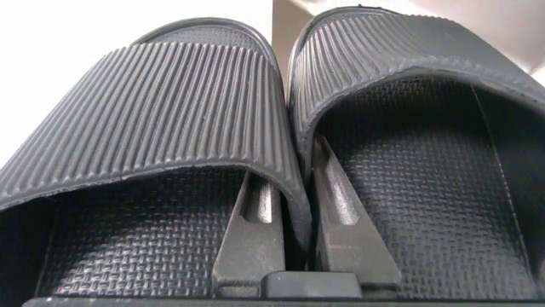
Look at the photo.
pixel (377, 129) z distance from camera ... 140 mm
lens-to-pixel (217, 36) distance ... 172 mm
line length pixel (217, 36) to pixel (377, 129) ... 111 mm
